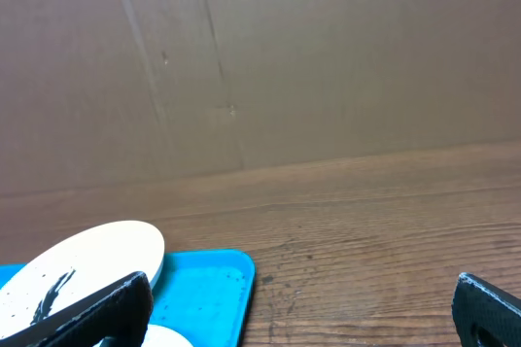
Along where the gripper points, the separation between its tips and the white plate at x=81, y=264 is 24.1 centimetres.
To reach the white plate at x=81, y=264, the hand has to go left.
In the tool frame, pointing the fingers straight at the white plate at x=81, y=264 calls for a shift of 28.2 centimetres left and 20.0 centimetres down.
